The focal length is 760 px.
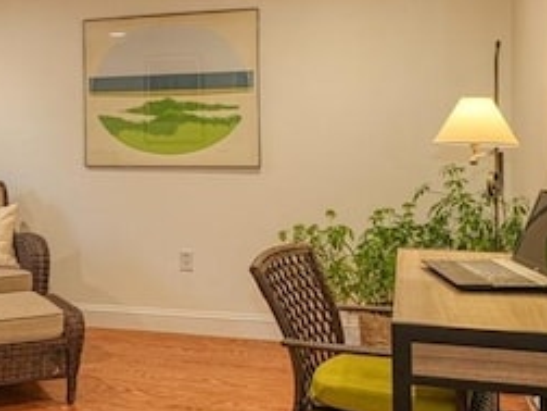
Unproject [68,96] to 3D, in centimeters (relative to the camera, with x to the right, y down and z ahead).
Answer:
(-128, -67, 460)

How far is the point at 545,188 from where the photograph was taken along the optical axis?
3.16 m

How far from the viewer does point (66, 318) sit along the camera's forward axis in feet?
11.2

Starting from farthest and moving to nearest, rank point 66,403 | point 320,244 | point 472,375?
point 320,244 → point 66,403 → point 472,375

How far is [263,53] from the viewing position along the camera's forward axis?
14.5ft

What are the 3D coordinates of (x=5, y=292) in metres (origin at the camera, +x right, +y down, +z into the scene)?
(-1.37, 0.45, 3.79)

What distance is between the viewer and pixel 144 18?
4.46m

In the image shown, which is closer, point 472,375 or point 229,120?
point 472,375

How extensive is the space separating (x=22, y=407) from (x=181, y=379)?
81 centimetres

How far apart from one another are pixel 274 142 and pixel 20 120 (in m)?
1.64

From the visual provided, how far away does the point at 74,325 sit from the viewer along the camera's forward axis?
3439mm

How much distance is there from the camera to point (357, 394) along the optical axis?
93.3 inches

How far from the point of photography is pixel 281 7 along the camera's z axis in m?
4.37

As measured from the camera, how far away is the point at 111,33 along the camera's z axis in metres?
4.50

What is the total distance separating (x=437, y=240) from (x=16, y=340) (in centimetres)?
189

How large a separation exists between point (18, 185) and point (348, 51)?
221 cm

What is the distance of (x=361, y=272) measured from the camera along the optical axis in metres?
3.63

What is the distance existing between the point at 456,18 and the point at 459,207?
1.11 m

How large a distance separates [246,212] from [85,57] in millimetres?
1365

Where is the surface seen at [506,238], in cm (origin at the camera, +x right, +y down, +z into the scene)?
(91, 11, 335)

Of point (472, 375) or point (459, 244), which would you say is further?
point (459, 244)

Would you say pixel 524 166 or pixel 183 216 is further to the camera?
pixel 183 216

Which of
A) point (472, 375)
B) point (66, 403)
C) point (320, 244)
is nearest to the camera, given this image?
point (472, 375)
